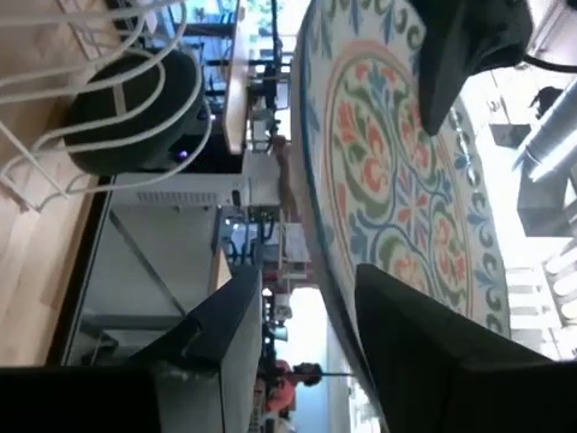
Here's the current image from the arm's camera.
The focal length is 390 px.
Measured from the camera, the farther of the surface at (196, 218) and the surface at (521, 167) is the surface at (196, 218).
Measured from the camera, the farther of the surface at (504, 187) and the surface at (351, 120) is the surface at (504, 187).
Measured from the camera, the farther of the surface at (382, 170) and the surface at (421, 101) is the surface at (421, 101).
The distance of the surface at (421, 101) from the surface at (537, 102) is about 322 centimeters.
The surface at (537, 102) lies at roughly 283 centimeters from the camera.
